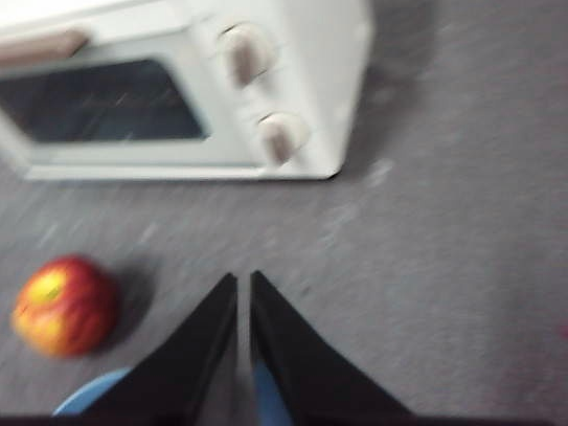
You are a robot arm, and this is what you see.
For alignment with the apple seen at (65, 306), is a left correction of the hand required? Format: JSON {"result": true}
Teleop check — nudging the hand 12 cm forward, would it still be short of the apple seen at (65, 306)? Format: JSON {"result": true}
